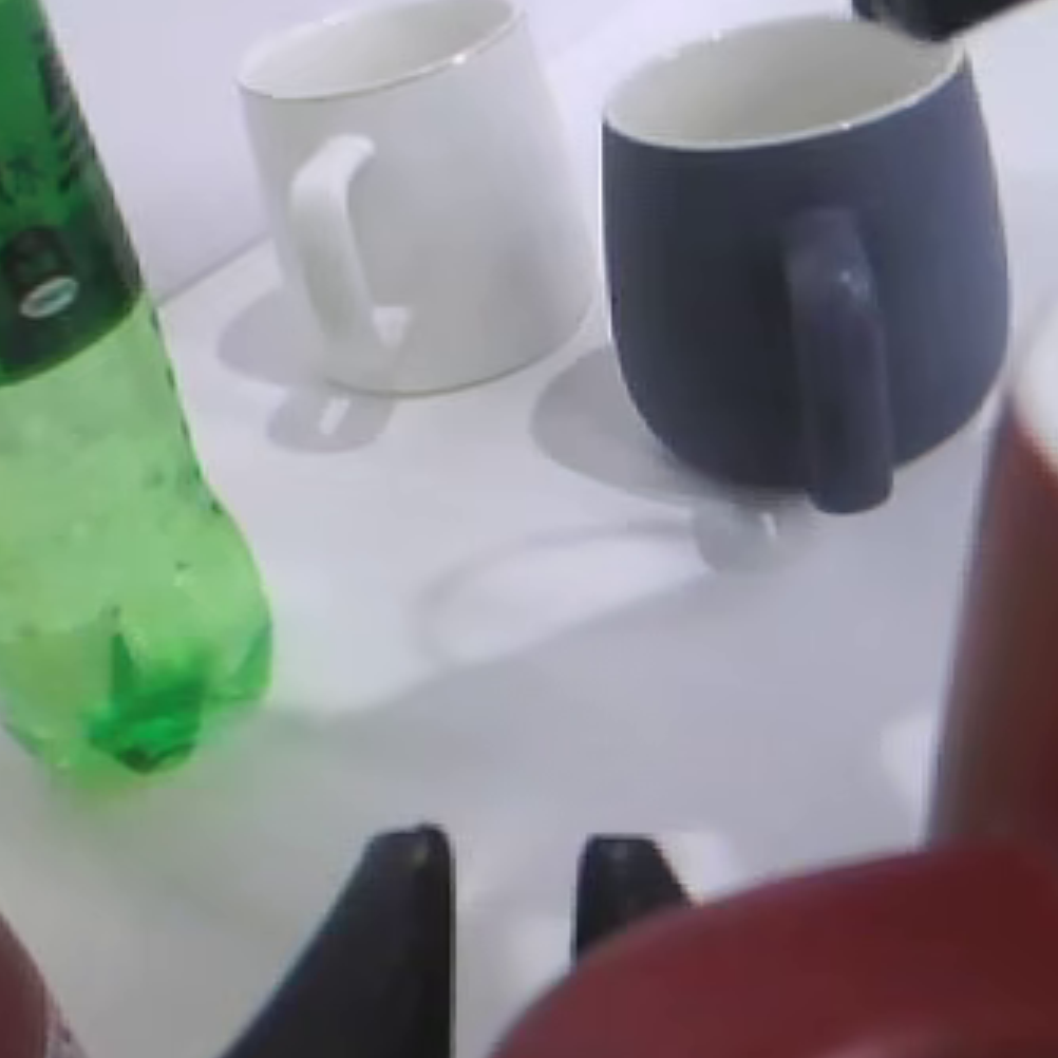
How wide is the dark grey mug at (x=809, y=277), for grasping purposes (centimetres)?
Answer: 8.3 centimetres.
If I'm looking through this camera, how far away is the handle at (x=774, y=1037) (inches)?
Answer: 2.7 inches.
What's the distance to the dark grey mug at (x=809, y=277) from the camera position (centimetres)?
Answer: 29.9 centimetres.
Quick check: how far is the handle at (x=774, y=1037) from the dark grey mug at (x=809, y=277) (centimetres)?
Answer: 24.6 centimetres.
